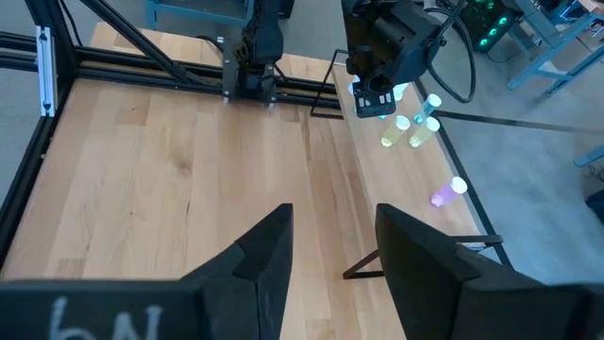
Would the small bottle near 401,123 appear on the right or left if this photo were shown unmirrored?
right
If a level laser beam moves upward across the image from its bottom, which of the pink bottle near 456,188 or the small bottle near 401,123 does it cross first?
the pink bottle
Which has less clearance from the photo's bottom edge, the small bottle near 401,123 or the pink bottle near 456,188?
the pink bottle
